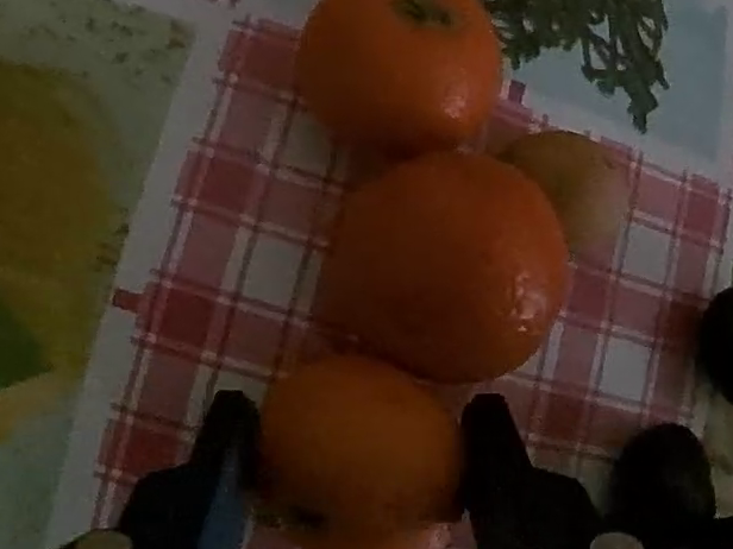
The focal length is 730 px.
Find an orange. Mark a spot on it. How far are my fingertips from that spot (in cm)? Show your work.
Where the fingertips would meet: at (349, 408), depth ≈ 13.1 cm
Orange: at (446, 270), depth ≈ 11.1 cm
Ahead = object depth - fingertip depth = 11.1 - 13.1 = -2.0 cm
Right of the fingertips ≈ 1.5 cm
Down from the fingertips ≈ -2.7 cm
Total distance = √(ahead² + right² + down²) = √((-2.0)² + 1.5² + (-2.7)²) = 3.7 cm
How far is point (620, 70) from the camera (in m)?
0.162
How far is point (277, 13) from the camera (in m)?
0.147
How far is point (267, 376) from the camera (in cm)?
13.4
